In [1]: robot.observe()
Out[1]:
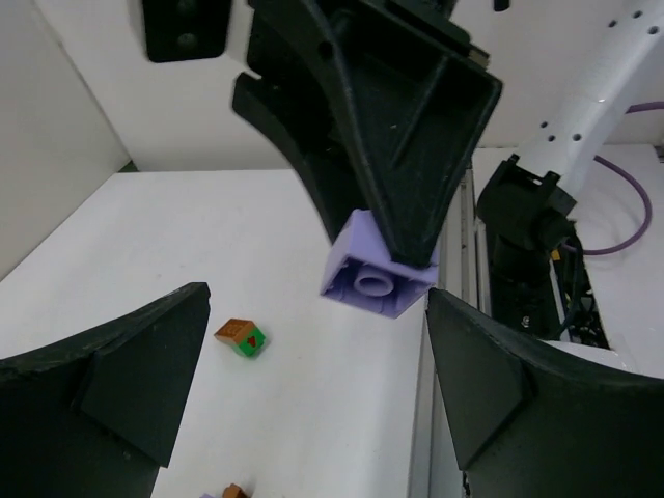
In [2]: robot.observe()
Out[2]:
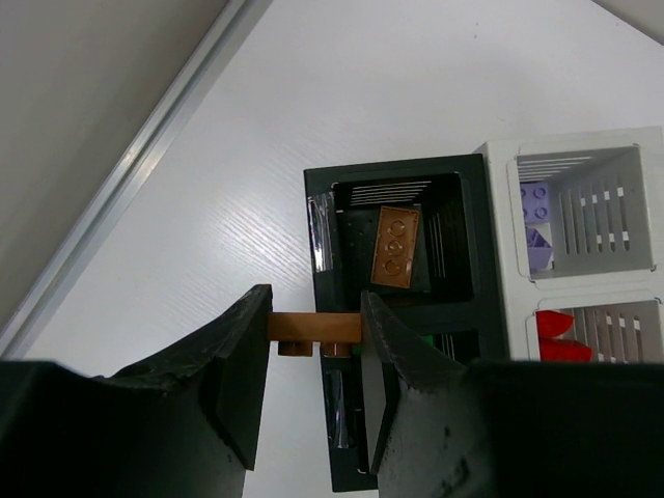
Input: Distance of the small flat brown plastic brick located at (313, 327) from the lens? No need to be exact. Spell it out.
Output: one hundred thirty-five millimetres
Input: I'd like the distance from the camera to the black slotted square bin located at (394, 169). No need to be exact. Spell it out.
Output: two hundred forty-one millimetres
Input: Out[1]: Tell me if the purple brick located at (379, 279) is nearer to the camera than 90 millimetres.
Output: no
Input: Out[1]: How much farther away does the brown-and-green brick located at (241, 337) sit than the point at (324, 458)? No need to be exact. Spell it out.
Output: seventy-six millimetres
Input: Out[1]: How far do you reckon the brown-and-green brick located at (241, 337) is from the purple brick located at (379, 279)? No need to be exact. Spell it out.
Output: three hundred fifty-seven millimetres
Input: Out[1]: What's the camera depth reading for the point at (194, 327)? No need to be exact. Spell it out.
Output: one hundred thirty-eight millimetres
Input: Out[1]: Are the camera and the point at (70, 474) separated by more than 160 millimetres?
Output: no
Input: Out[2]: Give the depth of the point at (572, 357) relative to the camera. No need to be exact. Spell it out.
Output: two hundred ninety-two millimetres
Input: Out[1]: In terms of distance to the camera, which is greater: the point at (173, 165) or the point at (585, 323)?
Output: the point at (173, 165)
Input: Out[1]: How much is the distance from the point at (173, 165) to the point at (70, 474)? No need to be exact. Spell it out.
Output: nine hundred thirteen millimetres
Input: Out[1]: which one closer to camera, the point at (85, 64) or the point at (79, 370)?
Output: the point at (79, 370)
